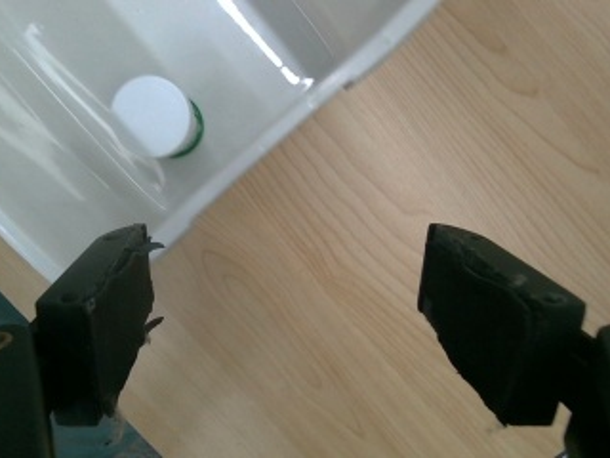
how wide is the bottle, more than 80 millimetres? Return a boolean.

False

